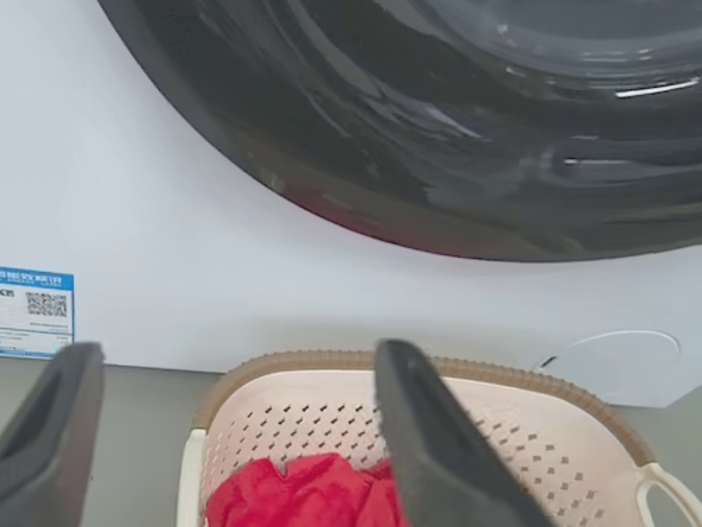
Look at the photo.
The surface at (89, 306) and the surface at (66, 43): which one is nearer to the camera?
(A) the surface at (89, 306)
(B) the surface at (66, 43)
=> B
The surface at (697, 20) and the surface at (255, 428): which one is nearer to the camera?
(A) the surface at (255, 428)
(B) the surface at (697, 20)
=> B
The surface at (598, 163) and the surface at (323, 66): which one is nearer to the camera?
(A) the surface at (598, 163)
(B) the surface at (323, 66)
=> B
